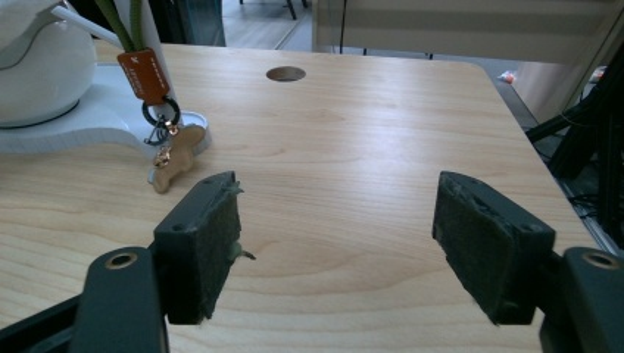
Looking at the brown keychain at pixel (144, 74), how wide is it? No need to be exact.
Looks like 2cm.
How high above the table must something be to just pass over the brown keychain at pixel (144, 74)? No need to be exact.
Its top is 8cm up.
